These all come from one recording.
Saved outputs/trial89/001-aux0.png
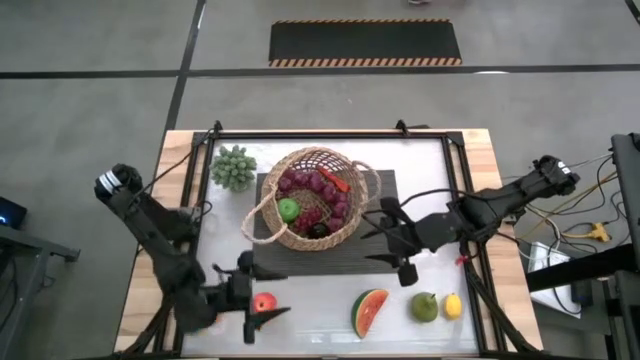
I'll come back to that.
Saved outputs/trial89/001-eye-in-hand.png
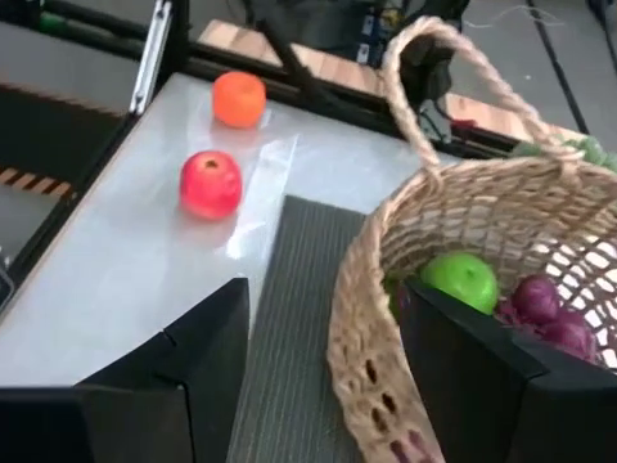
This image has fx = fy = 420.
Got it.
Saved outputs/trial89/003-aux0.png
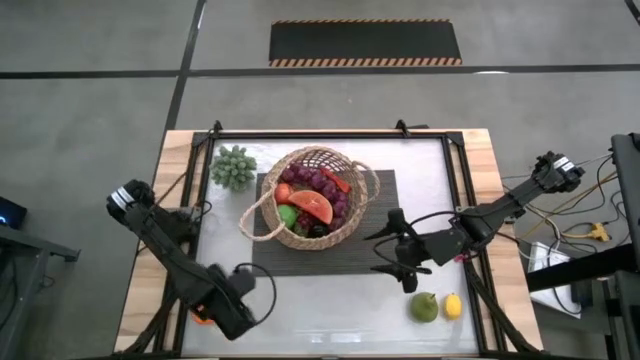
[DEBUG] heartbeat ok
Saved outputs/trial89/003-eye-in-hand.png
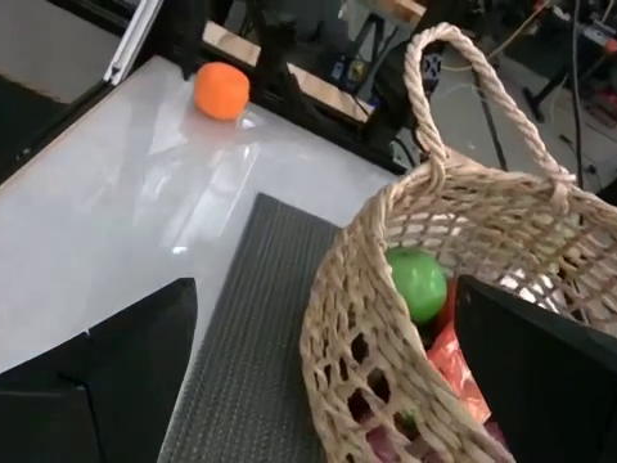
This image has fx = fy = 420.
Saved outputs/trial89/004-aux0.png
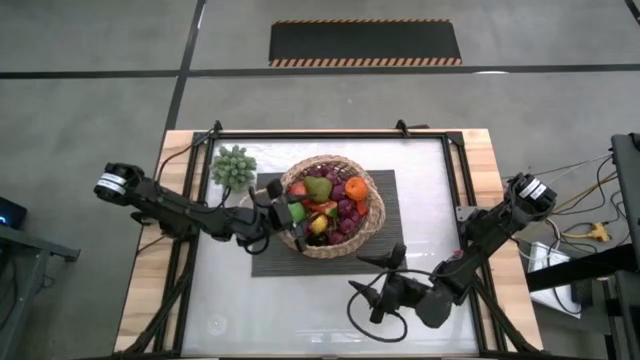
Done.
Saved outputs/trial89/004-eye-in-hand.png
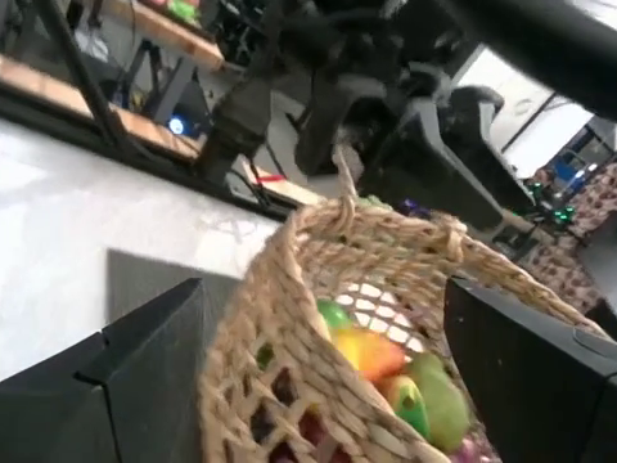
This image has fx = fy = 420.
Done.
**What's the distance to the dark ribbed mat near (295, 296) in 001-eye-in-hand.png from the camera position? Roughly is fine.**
18 inches.

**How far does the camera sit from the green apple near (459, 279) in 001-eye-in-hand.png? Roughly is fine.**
16 inches.

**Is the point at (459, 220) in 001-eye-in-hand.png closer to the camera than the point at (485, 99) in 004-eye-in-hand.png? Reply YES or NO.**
NO.

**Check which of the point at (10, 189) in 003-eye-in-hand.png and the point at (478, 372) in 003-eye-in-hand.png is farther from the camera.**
The point at (10, 189) in 003-eye-in-hand.png.

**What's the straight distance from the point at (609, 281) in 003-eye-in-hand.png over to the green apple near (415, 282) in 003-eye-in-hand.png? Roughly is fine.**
6 inches.

